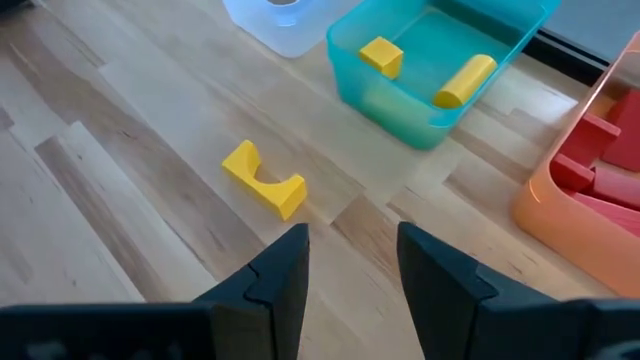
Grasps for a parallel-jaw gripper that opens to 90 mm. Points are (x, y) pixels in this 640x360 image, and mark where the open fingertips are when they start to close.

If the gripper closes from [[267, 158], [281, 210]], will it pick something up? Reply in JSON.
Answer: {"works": false, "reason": "too_narrow"}

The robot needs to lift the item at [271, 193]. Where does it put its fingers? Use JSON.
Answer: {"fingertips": [[244, 209], [272, 180]]}

